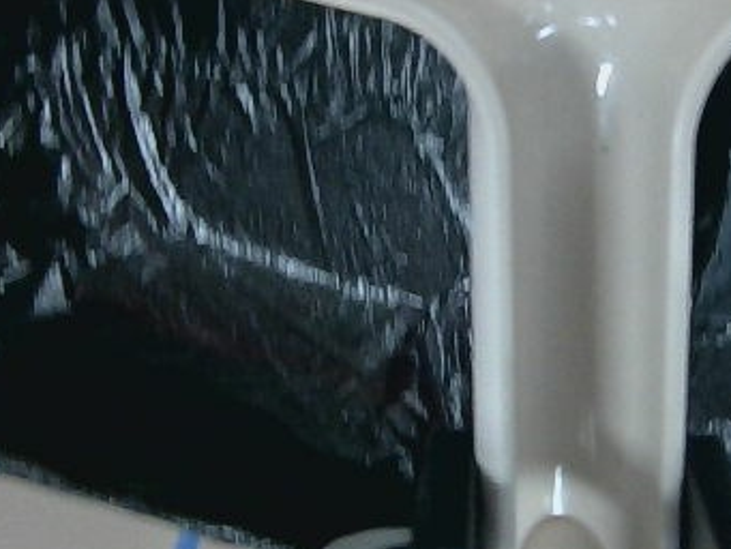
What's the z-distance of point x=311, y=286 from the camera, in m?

about 0.382 m

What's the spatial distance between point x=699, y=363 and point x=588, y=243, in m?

about 0.254 m

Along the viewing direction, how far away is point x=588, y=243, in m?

about 0.137 m

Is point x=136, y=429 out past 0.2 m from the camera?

yes

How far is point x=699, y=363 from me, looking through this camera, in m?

about 0.369 m

